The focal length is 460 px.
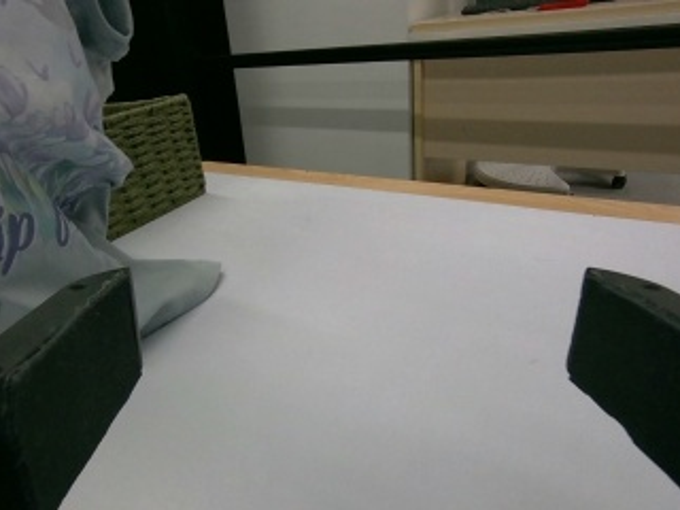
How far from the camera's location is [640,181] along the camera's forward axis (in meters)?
1.826

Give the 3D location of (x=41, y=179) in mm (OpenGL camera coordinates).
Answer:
(-182, 46, -269)

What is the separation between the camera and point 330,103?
1.654 metres

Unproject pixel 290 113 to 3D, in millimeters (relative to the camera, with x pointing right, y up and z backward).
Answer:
(-192, 536, -1741)

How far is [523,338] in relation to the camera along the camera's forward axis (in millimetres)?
282

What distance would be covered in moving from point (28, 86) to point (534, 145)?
1426 millimetres

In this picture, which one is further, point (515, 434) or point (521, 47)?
point (521, 47)

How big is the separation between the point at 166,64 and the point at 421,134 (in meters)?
0.893

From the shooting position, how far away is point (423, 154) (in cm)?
160.9

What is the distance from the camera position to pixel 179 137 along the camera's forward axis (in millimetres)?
517

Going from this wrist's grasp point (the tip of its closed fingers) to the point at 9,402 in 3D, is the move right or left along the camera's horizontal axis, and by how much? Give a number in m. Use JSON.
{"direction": "left", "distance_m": 0.043}

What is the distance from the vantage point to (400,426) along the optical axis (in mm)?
231

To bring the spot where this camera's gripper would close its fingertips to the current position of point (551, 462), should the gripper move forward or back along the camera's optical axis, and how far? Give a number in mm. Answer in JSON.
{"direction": "forward", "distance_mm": 95}

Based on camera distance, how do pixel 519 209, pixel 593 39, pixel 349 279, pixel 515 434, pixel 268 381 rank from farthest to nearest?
pixel 593 39
pixel 519 209
pixel 349 279
pixel 268 381
pixel 515 434

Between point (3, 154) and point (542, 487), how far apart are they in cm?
31.6

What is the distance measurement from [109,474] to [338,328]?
15.4 centimetres

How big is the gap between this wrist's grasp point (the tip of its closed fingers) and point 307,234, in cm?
32.7

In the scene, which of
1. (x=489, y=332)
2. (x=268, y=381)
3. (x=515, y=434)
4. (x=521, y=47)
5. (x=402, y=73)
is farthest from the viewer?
(x=402, y=73)

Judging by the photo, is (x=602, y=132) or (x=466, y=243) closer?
(x=466, y=243)

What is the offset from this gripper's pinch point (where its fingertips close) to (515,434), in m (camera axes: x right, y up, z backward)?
(0.080, -0.078, -0.109)

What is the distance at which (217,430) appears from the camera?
0.235m

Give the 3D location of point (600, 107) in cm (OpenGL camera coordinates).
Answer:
(70.4, 40.2, -129.3)

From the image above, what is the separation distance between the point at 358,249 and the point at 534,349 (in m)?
0.172

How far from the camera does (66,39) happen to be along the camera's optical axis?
10.81 inches

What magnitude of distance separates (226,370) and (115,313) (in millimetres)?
206

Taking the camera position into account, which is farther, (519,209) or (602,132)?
(602,132)

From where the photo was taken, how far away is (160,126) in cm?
49.2
